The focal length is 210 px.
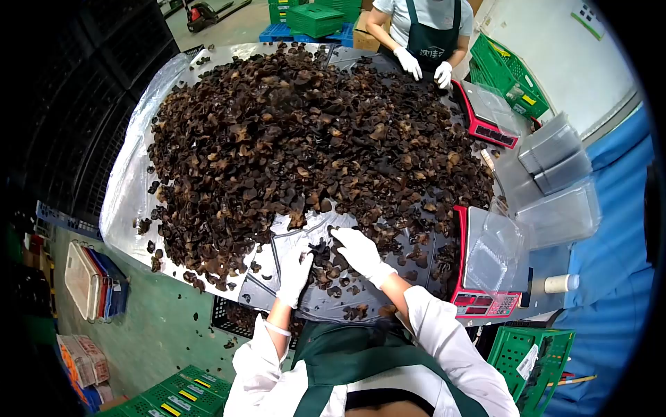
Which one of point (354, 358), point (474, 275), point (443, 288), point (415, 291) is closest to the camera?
point (354, 358)

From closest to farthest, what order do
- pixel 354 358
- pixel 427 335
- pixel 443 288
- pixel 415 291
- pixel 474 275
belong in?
pixel 354 358
pixel 427 335
pixel 415 291
pixel 474 275
pixel 443 288

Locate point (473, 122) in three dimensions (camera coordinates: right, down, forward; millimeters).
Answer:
(545, -354, 648)

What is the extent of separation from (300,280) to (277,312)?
8.9cm

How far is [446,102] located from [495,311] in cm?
85.3

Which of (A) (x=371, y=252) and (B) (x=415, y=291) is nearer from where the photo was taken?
(B) (x=415, y=291)

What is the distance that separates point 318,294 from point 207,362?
1.44 meters

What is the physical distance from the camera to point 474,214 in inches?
19.28

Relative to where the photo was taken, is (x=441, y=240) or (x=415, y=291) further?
(x=441, y=240)

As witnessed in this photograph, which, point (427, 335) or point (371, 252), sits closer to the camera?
point (427, 335)

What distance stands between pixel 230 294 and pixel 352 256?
341 millimetres

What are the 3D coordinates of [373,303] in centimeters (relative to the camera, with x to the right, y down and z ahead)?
(10.3, 23.2, 51.2)

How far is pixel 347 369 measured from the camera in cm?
22.7

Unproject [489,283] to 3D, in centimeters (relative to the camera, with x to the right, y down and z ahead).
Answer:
(41.8, 18.5, 43.8)

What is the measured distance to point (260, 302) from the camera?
1.642ft

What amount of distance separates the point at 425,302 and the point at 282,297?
0.975 feet

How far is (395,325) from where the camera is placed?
0.49 metres

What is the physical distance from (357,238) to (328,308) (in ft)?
0.64

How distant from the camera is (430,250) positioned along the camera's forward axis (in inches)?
22.11

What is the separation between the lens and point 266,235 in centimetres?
53.0

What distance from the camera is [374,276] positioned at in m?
0.44

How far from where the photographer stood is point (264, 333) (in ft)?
1.24

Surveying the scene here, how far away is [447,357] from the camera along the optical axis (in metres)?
0.24
